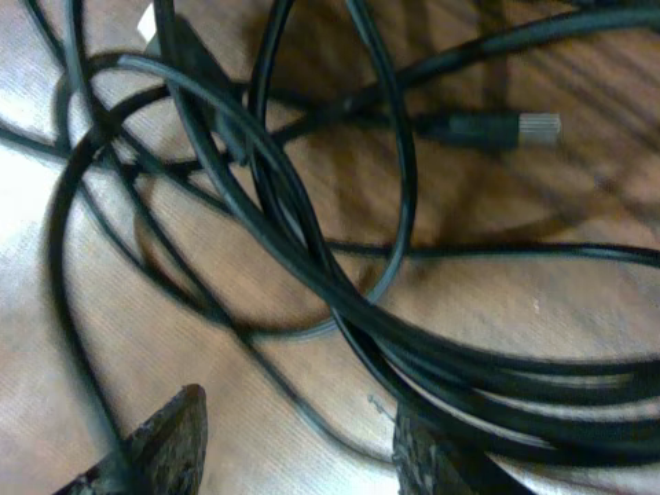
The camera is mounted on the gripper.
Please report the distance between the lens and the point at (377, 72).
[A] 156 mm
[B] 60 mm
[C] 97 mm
C
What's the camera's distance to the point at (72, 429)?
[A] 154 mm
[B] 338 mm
A
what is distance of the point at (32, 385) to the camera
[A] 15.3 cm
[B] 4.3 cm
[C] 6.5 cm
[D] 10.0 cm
A
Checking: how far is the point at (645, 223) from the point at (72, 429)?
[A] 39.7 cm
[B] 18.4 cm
B
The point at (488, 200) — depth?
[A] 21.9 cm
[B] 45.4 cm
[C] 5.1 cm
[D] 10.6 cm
D
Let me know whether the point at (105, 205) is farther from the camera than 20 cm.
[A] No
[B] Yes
A
